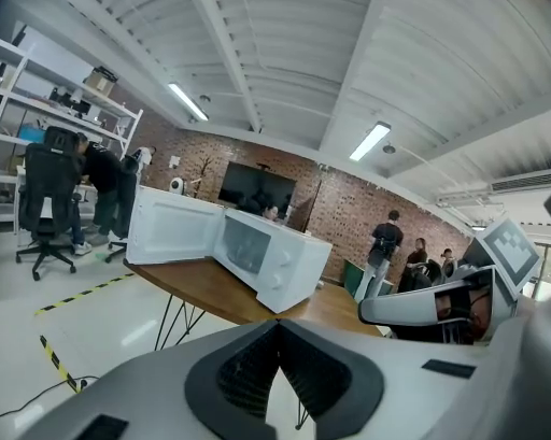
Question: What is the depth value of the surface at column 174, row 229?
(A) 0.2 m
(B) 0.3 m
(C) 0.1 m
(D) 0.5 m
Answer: (D) 0.5 m

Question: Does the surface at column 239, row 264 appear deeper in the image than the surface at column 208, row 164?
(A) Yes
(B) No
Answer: (B) No

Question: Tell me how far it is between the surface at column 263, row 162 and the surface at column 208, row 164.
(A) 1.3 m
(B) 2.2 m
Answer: (A) 1.3 m

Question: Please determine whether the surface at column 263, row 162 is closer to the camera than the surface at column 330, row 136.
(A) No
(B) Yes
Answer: (A) No

